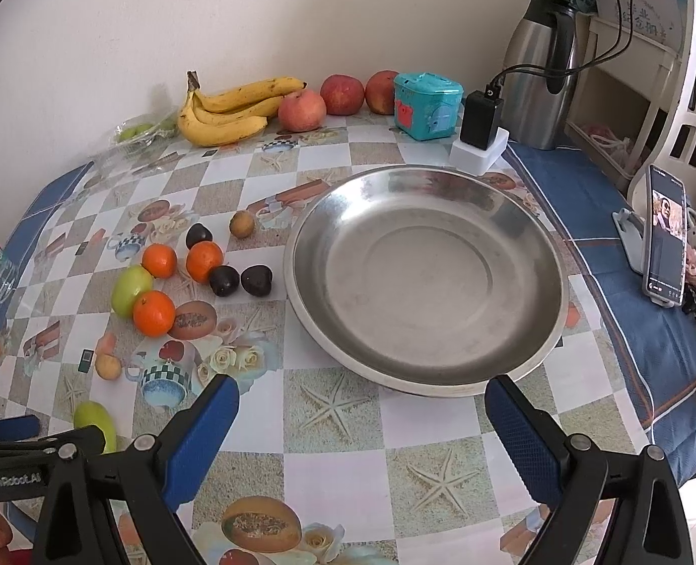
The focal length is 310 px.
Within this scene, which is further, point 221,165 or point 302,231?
point 221,165

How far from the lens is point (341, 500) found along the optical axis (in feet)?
0.51

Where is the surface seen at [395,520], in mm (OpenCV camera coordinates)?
(27, 143, 144)

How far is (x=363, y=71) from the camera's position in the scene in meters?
0.47

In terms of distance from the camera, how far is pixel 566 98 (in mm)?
325

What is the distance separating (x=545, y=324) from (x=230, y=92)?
0.54m

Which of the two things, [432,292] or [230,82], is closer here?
[432,292]

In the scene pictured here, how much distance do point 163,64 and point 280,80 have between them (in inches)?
10.37

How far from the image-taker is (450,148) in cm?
38.3

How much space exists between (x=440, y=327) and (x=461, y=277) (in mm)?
54

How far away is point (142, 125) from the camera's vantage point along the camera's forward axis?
0.47 meters

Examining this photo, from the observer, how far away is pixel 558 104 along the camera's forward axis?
1.105ft

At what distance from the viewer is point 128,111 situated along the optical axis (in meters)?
0.46

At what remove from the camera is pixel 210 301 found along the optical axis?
9.96 inches

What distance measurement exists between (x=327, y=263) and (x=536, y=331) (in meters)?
0.18

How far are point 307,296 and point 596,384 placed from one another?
0.806ft

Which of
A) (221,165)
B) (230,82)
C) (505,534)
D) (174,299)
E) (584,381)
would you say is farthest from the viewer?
(230,82)

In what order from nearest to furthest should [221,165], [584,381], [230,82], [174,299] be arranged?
1. [584,381]
2. [174,299]
3. [221,165]
4. [230,82]

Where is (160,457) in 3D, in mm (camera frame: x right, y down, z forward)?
(-49, 44, 59)

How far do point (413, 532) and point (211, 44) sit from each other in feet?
2.30

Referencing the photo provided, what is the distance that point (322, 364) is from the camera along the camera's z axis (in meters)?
0.21

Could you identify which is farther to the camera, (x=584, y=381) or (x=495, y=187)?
(x=495, y=187)

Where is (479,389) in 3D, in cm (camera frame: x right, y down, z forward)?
(7.7, 6.3, 16.3)
